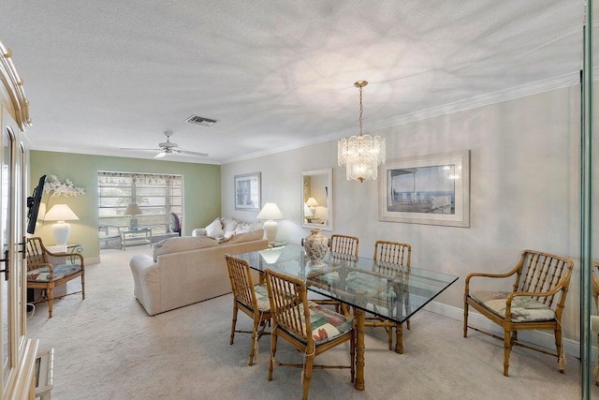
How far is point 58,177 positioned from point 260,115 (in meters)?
4.74

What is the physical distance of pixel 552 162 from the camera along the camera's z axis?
2.27 metres

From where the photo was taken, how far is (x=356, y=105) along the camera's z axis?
114 inches

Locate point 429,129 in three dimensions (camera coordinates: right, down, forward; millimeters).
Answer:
(1546, -837, 3055)

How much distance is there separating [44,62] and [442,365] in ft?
12.6

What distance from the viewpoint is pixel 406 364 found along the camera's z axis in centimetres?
208

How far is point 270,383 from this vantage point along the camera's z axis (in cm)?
189

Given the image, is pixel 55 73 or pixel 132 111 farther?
pixel 132 111

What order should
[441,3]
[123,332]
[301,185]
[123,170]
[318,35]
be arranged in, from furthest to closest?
[123,170] > [301,185] > [123,332] > [318,35] > [441,3]

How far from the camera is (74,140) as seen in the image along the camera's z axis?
4449mm

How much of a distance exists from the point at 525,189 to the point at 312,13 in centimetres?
247

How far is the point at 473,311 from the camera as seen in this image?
2.76 meters

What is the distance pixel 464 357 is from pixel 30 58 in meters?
4.09

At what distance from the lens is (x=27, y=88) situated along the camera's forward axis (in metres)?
2.33

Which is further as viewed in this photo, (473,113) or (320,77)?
(473,113)

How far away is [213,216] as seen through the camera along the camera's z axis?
23.5 feet

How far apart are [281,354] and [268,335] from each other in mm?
349

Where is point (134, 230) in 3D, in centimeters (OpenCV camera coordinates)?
(-439, 82, 681)

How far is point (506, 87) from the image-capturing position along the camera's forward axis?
2.43 meters

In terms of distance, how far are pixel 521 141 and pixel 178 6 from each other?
299cm

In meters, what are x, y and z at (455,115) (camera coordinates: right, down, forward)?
(1.73, -0.94, 2.85)

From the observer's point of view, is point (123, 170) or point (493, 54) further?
point (123, 170)

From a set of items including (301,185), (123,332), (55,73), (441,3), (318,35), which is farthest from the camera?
(301,185)
